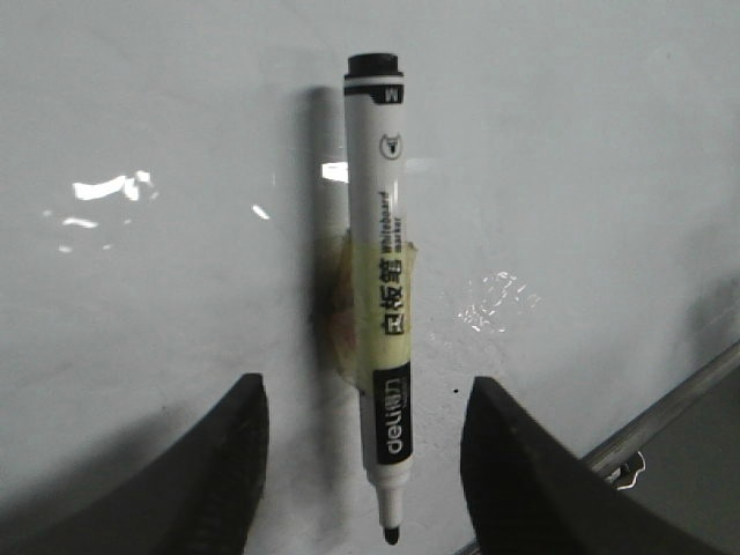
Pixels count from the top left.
Give the pixel coordinates of a marker. Return JSON. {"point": [383, 312]}
Give me the range from the camera to pixel [586, 104]. Report lengths in metres. Return JSON. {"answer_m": 0.243}
What's the as-the-crow-flies distance from pixel [153, 69] to pixel [221, 533]? Report lengths in metres. Return JSON. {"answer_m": 0.093}
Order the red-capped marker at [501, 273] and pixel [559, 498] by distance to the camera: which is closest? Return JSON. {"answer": null}
